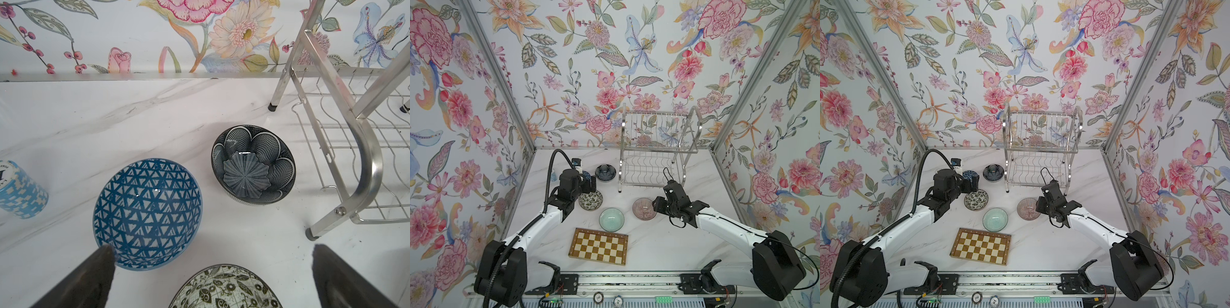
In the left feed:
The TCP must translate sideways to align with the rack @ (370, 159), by 14 centimetres right.
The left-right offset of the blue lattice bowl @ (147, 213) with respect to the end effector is 8 centimetres left.
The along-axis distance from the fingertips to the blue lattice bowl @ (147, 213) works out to 14 centimetres.
